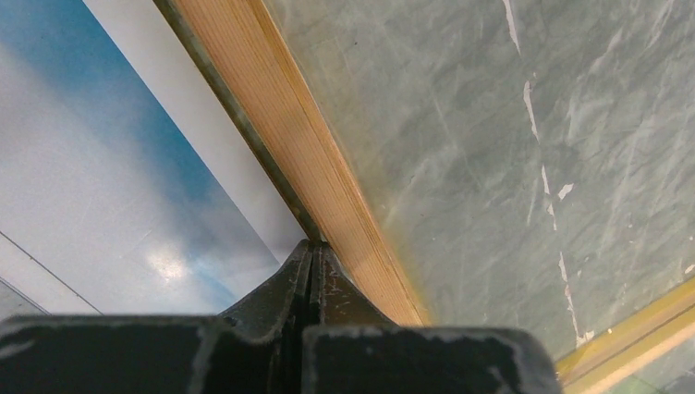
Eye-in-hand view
### Can you tell how far the spot at pixel x=233, y=237 is from the camera (inches)? Roughly is fine. Leave out the unit.
5

### How far away from the viewer does the spot at pixel x=603, y=37 sit (inches)? Roughly is fine. Leave out the unit.
6

### Can you tell if the spot at pixel x=391, y=286 is more than 3 inches away from the camera? Yes or no?
yes

### Assess if the spot at pixel x=103, y=67 is at a larger distance from the camera than the spot at pixel x=636, y=393. Yes or no?
no

### What is the direct line distance between the spot at pixel x=391, y=286 and the spot at pixel x=603, y=37 (inches)? Roughly is fine. Leave out the unit.
5

### closest to cam between the spot at pixel x=603, y=196 and the spot at pixel x=626, y=350?
spot at pixel x=603, y=196

### Give the 3D distance separating the spot at pixel x=636, y=393 and the spot at pixel x=626, y=350. (in inches) Roughly is fine. Leave out the unit.
4

